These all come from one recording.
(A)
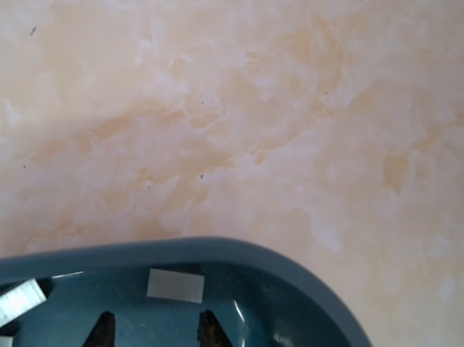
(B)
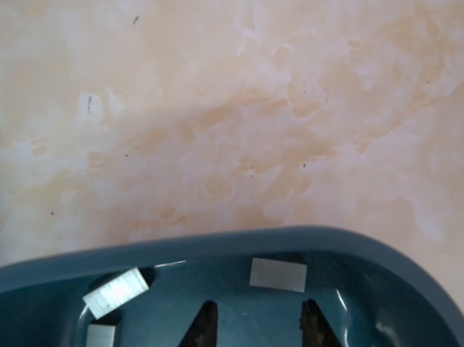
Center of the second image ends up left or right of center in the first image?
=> left
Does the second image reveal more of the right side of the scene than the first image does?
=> no
